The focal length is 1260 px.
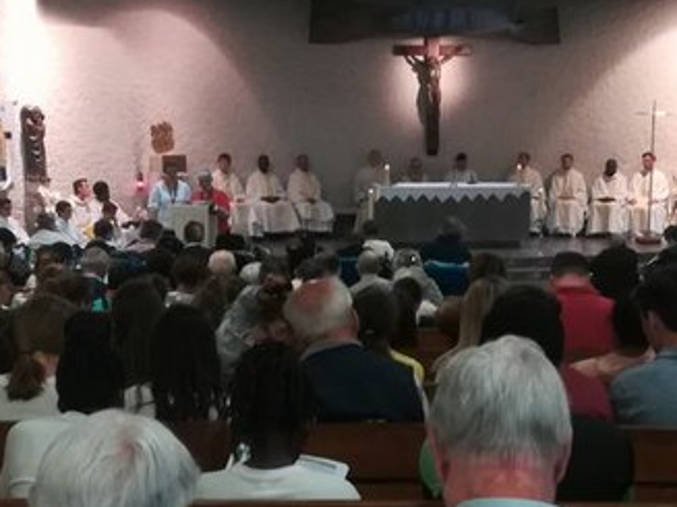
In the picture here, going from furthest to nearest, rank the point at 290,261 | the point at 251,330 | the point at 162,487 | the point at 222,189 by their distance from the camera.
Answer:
the point at 222,189
the point at 290,261
the point at 251,330
the point at 162,487

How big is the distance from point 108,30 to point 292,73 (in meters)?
3.21

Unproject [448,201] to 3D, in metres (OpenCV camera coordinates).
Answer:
(1.34, -0.63, 15.37)

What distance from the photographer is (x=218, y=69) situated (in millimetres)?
17163

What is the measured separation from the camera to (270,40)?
58.4 ft

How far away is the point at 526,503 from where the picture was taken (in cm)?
186

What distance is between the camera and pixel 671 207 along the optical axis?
676 inches

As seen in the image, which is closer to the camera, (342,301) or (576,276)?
(342,301)

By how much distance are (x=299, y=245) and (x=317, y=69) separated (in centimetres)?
882

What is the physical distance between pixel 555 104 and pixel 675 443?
15.4 meters

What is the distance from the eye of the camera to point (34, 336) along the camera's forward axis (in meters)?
4.22

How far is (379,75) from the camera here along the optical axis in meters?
18.7

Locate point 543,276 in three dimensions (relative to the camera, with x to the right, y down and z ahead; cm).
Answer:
(229, 25, 1399)

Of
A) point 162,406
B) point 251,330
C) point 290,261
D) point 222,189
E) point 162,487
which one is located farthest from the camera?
point 222,189

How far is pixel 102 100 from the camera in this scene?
15.6 meters

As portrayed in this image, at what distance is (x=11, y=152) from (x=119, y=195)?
2.09 metres

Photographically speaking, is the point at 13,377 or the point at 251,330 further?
the point at 251,330

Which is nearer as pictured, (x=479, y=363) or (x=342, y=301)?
(x=479, y=363)

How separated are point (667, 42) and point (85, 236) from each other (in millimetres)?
8612

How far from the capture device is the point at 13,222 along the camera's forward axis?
547 inches

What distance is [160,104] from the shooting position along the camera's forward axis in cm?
1643

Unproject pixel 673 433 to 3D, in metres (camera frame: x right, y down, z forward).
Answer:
(0.97, 0.52, 3.61)

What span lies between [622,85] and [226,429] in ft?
51.0
